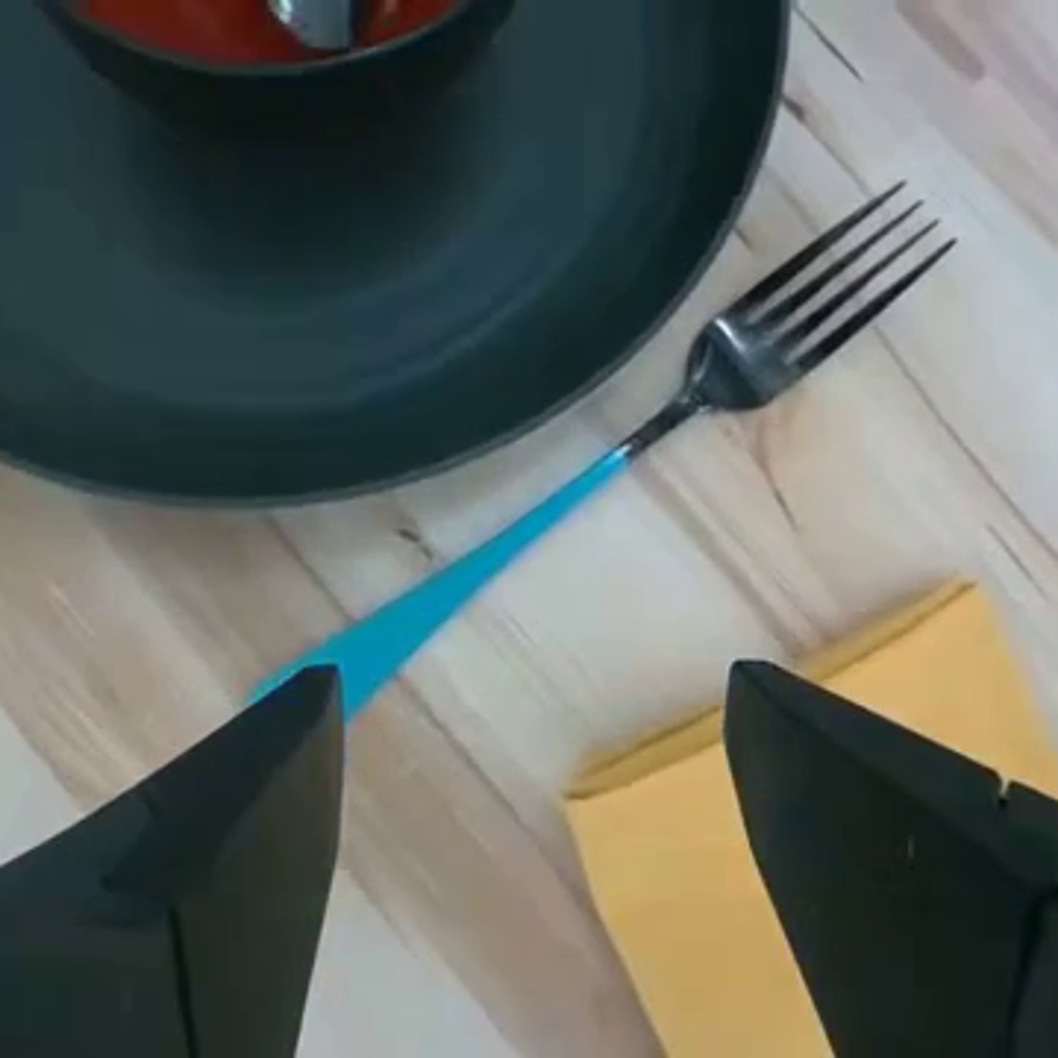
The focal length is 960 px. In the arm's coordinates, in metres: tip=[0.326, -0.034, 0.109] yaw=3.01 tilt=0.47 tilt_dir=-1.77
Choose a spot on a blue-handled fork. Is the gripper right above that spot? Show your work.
Blue-handled fork: at (515, 559)
Spot straight below the gripper: (473, 668)
Error right in the image ≈ 0.011 m
Error up in the image ≈ 0.027 m
Image right, in the arm's axes = (cos(yaw), sin(yaw)) = (cos(3.01), sin(3.01)) = (-0.991, 0.131)
Image up, in the arm's axes = (-sin(yaw), cos(yaw)) = (-0.131, -0.991)
Move = error right × image right + error up × image up = 0.011 × (-0.991, 0.131) + 0.027 × (-0.131, -0.991) = (-0.014, -0.025) m
New position = tip + move = (0.326, -0.034) + (-0.014, -0.025) = (0.312, -0.059) m
Length of the move = √((-0.014)² + (-0.025)²) = 0.029 m
Lined up (within 0.02 m)? 0.029 ≥ 0.02, so no
